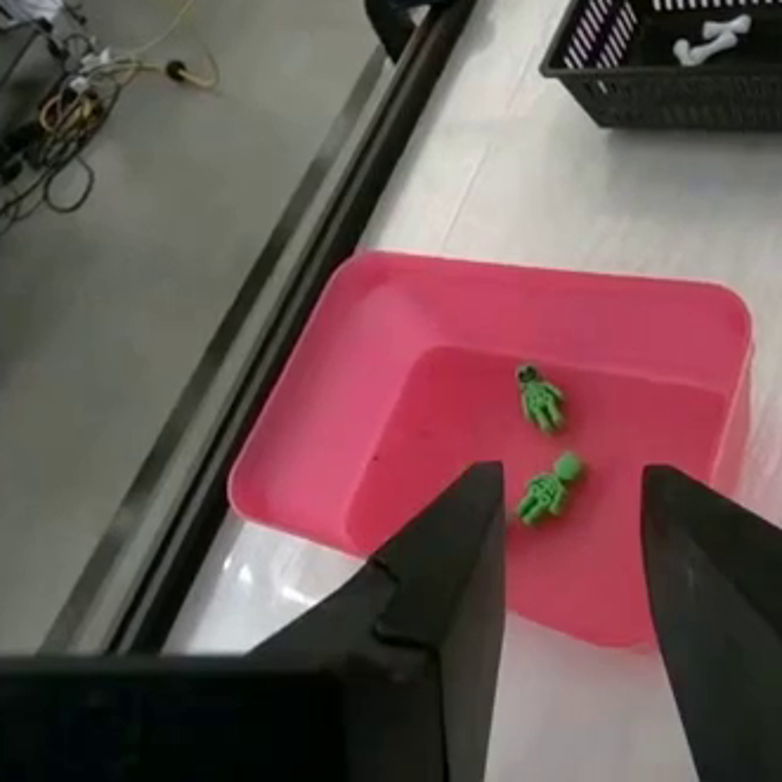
- I need to line up with the pink bin seen at column 355, row 442. How far sideways (centimetres)?
- Left 8.1 cm
- Measured only along the gripper's pointing direction, how far away from the fingertips is the pink bin seen at column 355, row 442 (centimetres)?
- Approx. 22.8 cm
